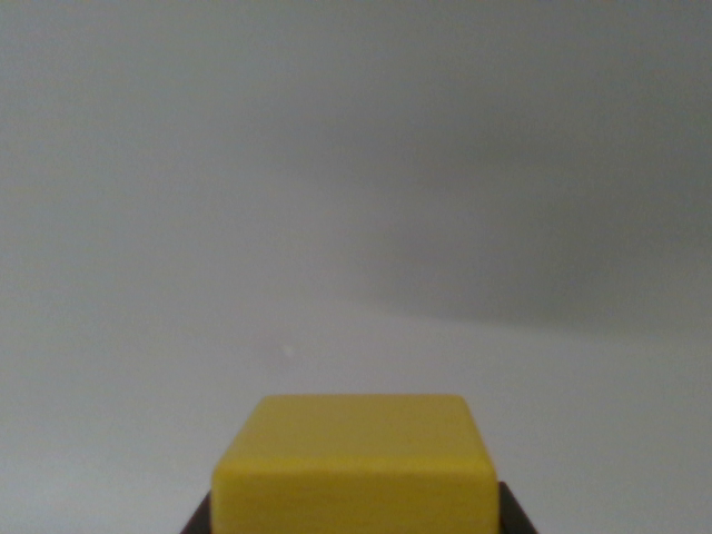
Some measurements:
### What depth does the camera see the spot at (664, 413) at?
Roughly 24.2 centimetres.

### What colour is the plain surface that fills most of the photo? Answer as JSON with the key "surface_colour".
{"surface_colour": "grey"}

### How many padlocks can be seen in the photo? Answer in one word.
Zero

### How far back from the lens is the yellow cube @ (356, 466)?
Roughly 9.9 centimetres.

### how far between the spot at (169, 85) and the yellow cube @ (356, 466)
Roughly 19.3 centimetres.

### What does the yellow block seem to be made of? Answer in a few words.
Plastic or painted wood

